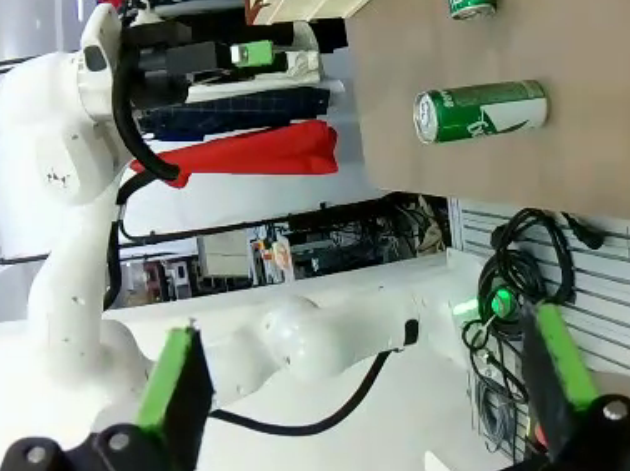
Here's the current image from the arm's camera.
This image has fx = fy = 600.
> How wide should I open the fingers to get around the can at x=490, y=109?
I'd say 0.049 meters.
